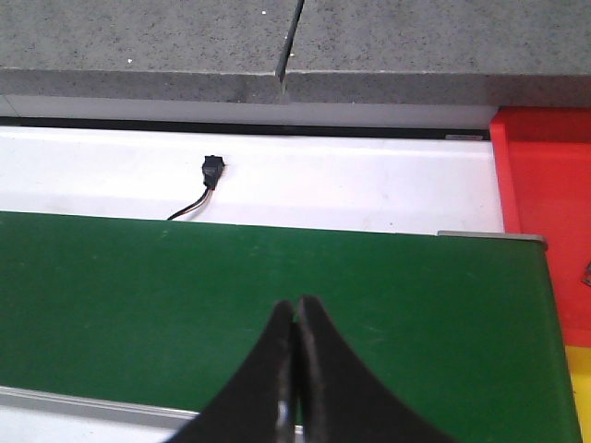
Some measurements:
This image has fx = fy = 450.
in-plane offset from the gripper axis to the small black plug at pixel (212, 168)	94 mm to the left, 62 mm down
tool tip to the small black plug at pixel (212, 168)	406 mm
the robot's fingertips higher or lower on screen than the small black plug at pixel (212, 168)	lower
